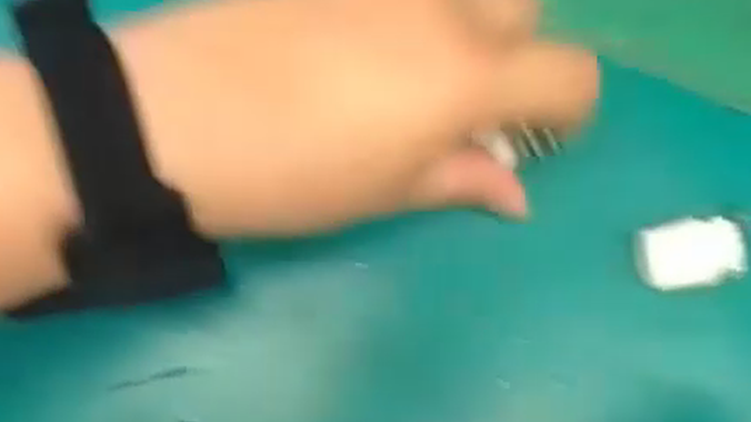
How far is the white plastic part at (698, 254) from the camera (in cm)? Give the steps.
Opposite edges: (635, 263), (748, 247)
Physical size: about 3.7 cm
Size in pixels = sqrt((748 - 635)^2 + (263 - 247)^2) = 114 px
Focal length: about 990 px
Depth = focal length * physical size / size in pixels = 990 * 3.7 / 114 = 32.1 cm
